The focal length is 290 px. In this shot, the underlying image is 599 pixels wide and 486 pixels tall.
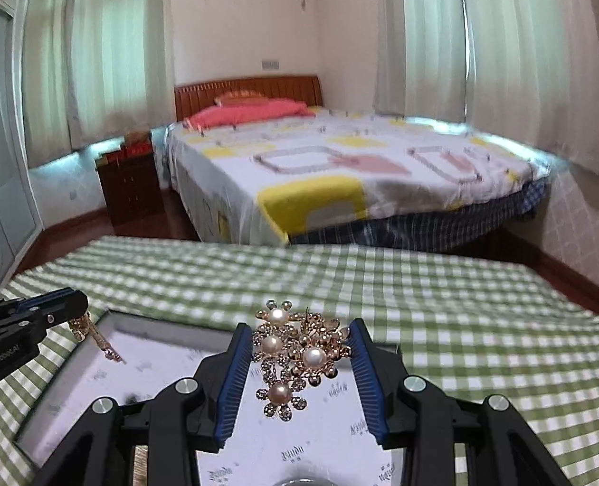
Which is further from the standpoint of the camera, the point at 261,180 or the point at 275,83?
the point at 275,83

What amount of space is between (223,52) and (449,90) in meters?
1.861

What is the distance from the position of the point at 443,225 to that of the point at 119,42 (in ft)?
8.217

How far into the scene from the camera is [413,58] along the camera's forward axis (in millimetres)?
1447

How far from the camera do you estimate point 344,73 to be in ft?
7.273

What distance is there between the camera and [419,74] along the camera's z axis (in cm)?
146.9

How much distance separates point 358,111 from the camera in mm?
2233

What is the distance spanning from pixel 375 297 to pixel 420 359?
0.111m

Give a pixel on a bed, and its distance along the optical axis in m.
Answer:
[356, 170], 0.618 m

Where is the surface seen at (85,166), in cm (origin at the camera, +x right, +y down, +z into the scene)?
(-175.5, -66.0, 186.0)

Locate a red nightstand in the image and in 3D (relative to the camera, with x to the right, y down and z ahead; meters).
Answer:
(132,184), at (-1.210, -0.439, 1.846)

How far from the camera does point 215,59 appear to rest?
6.833ft

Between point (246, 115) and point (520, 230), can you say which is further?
point (246, 115)

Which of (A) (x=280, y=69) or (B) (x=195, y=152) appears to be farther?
(A) (x=280, y=69)

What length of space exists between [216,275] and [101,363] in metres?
0.205

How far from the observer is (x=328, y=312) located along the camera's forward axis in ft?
1.031

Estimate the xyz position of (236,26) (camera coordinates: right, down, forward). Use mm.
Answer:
(-553, -1941, 2017)

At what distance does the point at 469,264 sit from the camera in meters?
0.426

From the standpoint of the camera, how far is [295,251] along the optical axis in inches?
18.70
